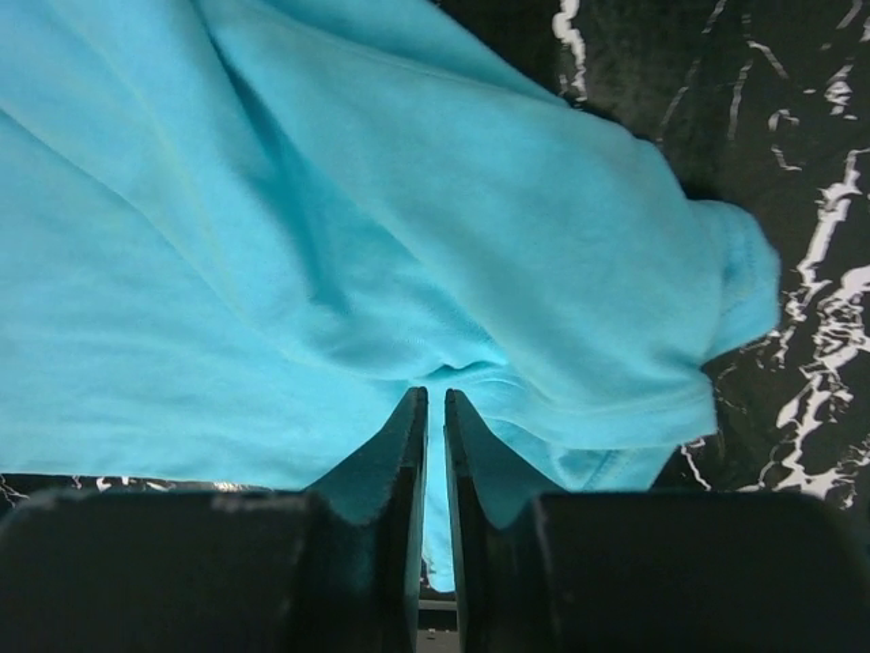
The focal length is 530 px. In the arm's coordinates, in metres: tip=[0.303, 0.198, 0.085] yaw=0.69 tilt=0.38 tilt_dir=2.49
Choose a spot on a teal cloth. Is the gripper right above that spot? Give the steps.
Teal cloth: pixel (286, 211)
Where the gripper would land: (447, 323)
Gap right in the image ≈ -0.052 m
Gap up in the image ≈ 0.040 m
Image right, in the arm's axes = (cos(yaw), sin(yaw)) = (cos(0.69), sin(0.69)) = (0.771, 0.637)
Image up, in the arm's axes = (-sin(yaw), cos(yaw)) = (-0.637, 0.771)
Move = gap right × image right + gap up × image up = -0.052 × (0.771, 0.637) + 0.040 × (-0.637, 0.771) = (-0.066, -0.002) m
Goal = tip + move = (0.303, 0.198) + (-0.066, -0.002) = (0.237, 0.196) m
Distance to move = √((-0.066)² + (-0.002)²) = 0.066 m
Lined up (within 0.02 m)? 0.066 ≥ 0.02, so no
